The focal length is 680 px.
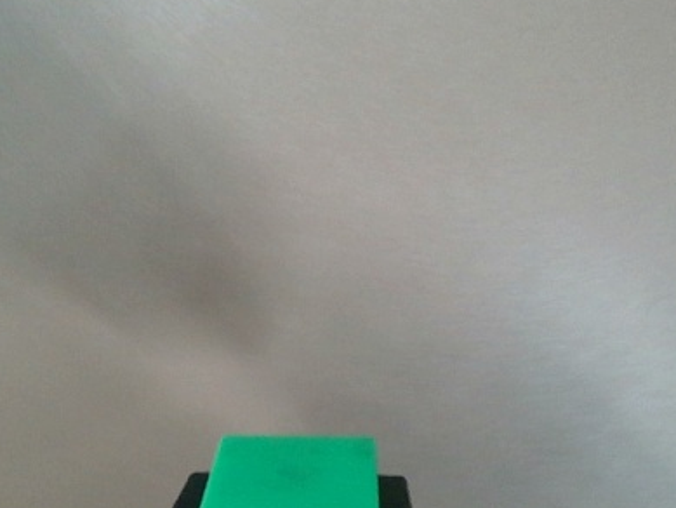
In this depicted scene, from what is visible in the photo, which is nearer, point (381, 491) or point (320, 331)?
point (381, 491)

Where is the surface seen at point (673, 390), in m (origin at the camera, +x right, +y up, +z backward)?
(0.120, -0.049, -0.238)

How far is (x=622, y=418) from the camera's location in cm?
24.0

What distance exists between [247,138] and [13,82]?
77mm

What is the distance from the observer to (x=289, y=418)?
24.0 centimetres

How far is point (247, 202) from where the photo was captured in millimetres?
224

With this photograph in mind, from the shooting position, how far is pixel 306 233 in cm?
22.6

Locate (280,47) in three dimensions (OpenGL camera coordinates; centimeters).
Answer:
(-1.8, 6.4, -21.4)

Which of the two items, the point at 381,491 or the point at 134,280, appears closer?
the point at 381,491

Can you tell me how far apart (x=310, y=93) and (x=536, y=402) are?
0.436ft

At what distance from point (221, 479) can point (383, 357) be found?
0.357 feet

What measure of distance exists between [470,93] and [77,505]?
204 mm

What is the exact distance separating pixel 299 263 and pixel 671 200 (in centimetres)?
12.6

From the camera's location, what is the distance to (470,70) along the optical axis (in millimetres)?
216

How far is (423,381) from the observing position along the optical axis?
237 millimetres

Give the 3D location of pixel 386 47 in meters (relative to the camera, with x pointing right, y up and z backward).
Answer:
(0.015, 0.064, -0.214)

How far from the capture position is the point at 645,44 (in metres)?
0.214

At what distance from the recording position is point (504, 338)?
0.234 meters

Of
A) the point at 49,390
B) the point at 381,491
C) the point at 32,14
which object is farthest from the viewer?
the point at 49,390

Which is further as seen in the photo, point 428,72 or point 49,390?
point 49,390

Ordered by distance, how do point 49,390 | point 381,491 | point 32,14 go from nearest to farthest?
point 381,491 → point 32,14 → point 49,390

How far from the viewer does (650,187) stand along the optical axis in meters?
0.223

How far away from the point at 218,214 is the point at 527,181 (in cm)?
10.3
